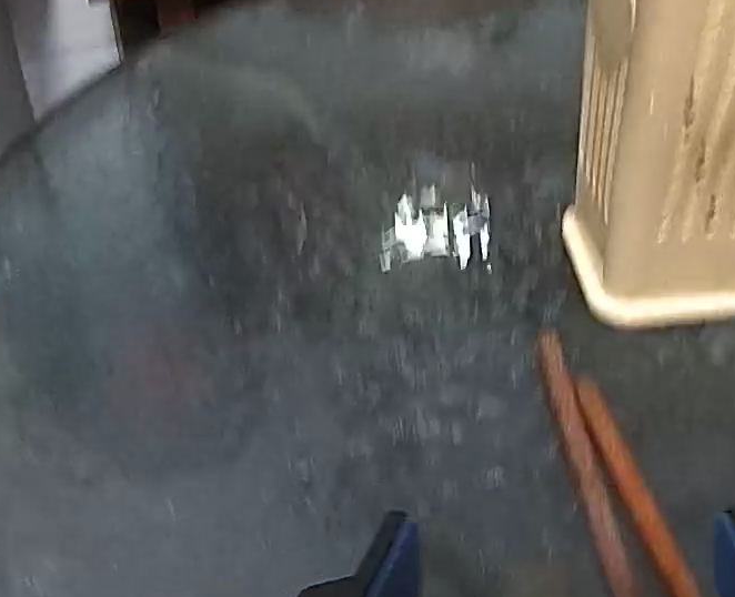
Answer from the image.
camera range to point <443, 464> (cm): 19
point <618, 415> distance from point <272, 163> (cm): 21
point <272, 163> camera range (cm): 33
